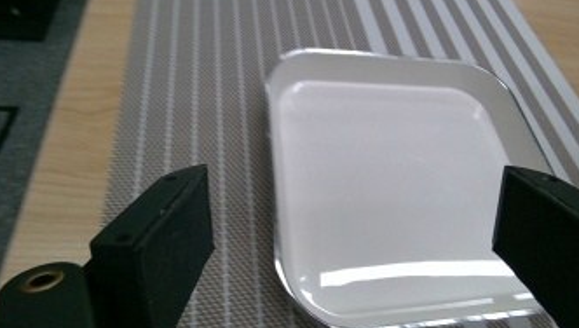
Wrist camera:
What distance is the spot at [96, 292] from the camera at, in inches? Approx. 2.7 inches.
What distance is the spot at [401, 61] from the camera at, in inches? Approx. 8.9 inches.
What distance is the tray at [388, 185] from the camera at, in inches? Approx. 7.7 inches.
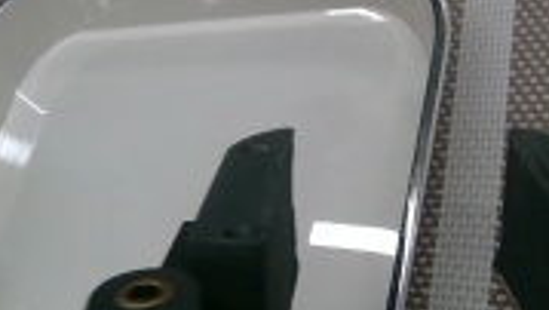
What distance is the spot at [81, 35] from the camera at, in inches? Approx. 8.1 inches.
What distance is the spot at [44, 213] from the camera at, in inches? Approx. 7.3 inches.
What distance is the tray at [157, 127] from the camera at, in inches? Approx. 6.9 inches.
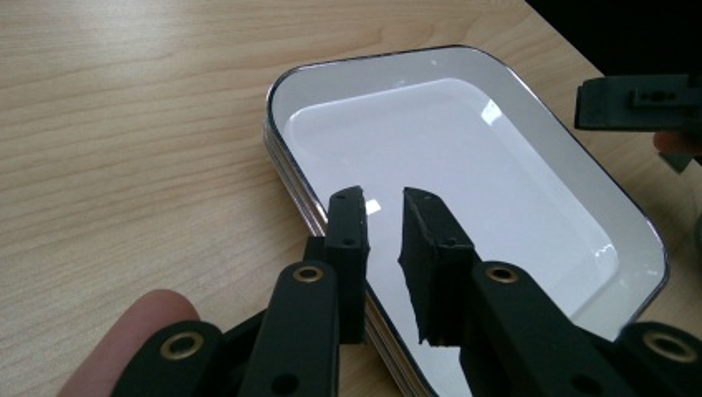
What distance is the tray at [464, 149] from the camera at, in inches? Approx. 7.8 inches.
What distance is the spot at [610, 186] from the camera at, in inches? Approx. 7.2 inches.
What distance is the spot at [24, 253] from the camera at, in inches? Approx. 4.5 inches.
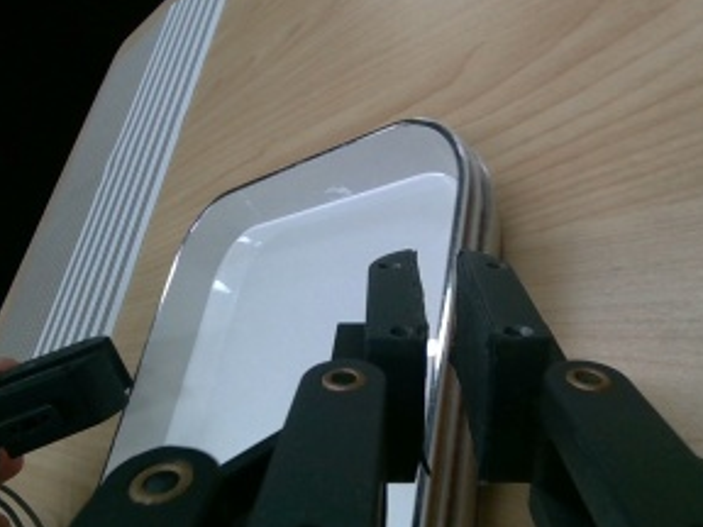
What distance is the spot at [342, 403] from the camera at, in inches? Approx. 2.5 inches.
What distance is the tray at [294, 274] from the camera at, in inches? Approx. 8.2 inches.
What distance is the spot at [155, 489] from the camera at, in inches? Approx. 2.2 inches.
